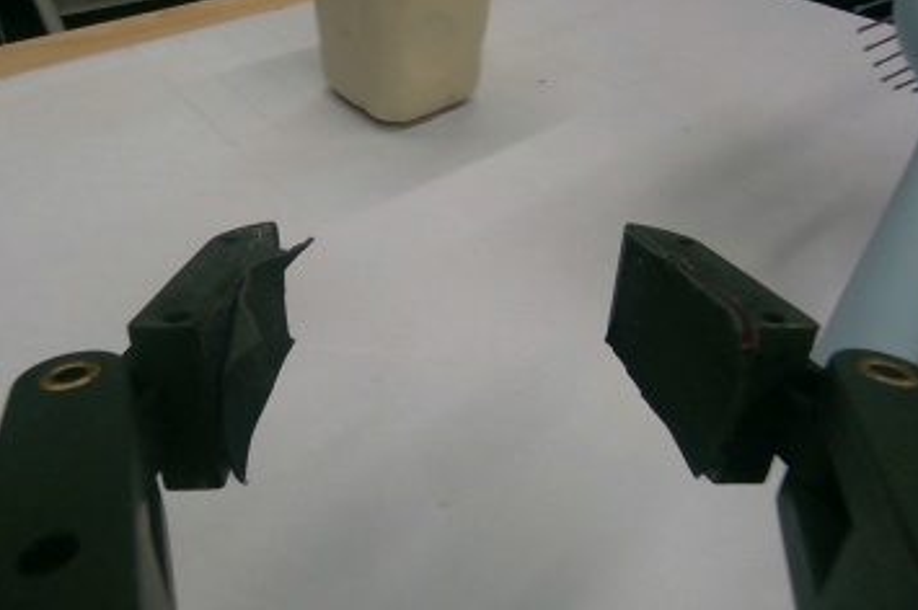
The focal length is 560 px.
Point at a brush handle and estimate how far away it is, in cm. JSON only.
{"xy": [908, 249], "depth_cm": 16.7}
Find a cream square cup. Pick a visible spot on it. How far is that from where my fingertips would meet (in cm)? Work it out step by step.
Where the fingertips would meet: pixel (446, 275), depth: about 10.8 cm
Cream square cup: pixel (404, 50), depth: about 29.8 cm
Forward = object depth - fingertip depth = 29.8 - 10.8 = 19.0 cm
Right of the fingertips: about -1.4 cm
Down from the fingertips: about -12.8 cm
Straight-line distance = sqrt(forward^2 + right^2 + down^2) = sqrt(19.0^2 + (-1.4)^2 + (-12.8)^2) = 23.0 cm
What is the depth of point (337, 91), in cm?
36.4
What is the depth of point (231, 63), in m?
0.385
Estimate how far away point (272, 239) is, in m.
0.103
